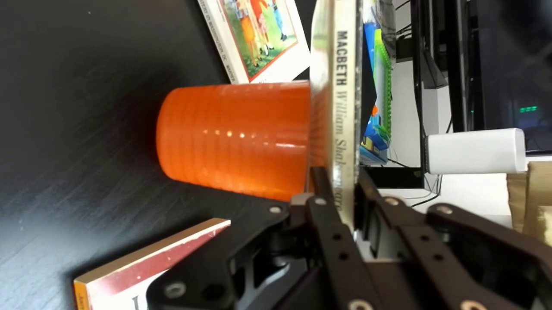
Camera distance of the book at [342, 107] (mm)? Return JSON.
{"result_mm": 127}
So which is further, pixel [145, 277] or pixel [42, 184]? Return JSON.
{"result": "pixel [145, 277]"}
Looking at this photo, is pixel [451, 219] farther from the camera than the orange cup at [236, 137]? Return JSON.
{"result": false}
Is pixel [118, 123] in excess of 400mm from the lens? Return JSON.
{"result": false}
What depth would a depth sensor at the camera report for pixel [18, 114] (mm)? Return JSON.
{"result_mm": 145}
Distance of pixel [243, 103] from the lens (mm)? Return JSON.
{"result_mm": 179}
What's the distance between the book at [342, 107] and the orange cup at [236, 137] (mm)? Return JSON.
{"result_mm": 70}
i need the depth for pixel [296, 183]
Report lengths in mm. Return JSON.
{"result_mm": 168}
